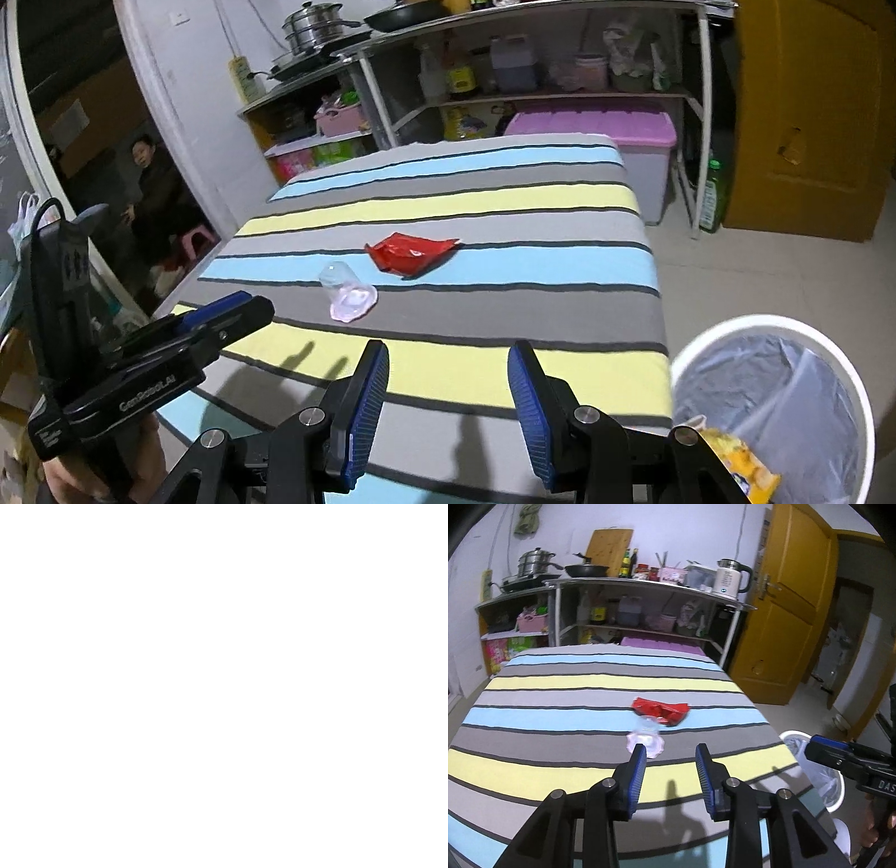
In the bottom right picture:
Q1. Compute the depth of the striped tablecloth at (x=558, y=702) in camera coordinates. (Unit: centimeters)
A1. Approximately 24.3 centimetres

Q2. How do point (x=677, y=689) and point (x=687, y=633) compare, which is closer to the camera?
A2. Point (x=677, y=689)

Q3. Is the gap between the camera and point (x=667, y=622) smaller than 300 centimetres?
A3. Yes

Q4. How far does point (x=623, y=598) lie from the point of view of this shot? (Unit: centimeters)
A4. Approximately 105.8 centimetres

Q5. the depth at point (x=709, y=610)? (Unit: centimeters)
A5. Approximately 127.4 centimetres

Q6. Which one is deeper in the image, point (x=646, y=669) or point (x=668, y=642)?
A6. Point (x=668, y=642)

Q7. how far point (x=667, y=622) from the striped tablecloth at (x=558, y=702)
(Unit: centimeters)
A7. Approximately 105.2 centimetres

